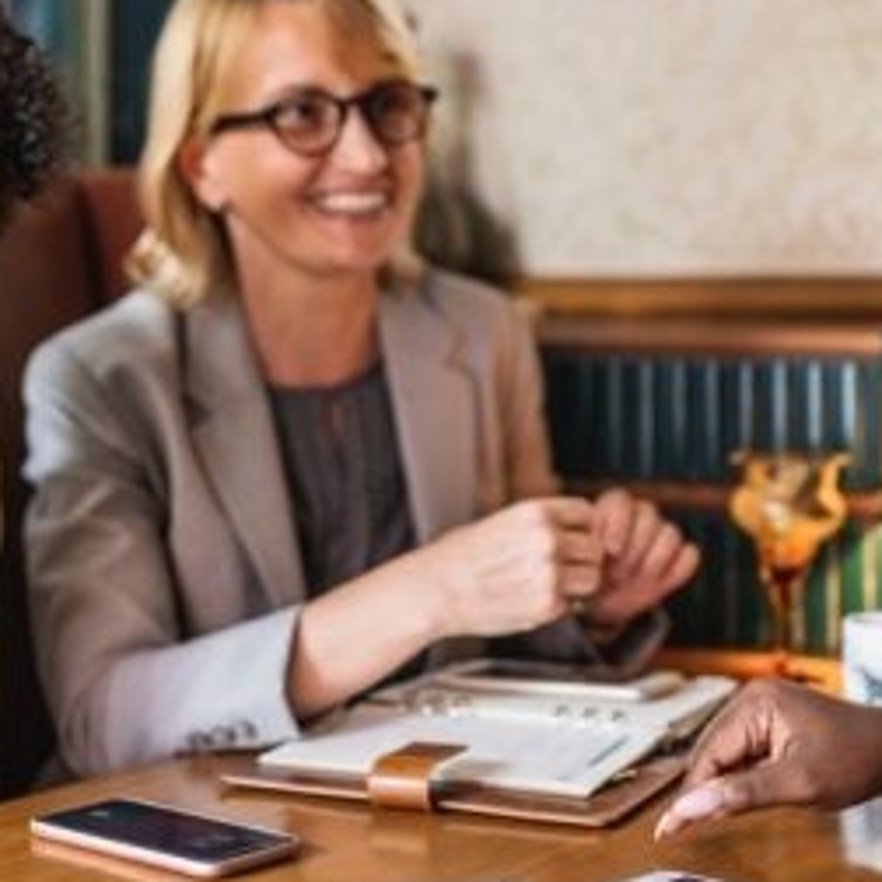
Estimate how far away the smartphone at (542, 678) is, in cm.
198.3
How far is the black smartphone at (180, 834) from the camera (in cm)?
147.5
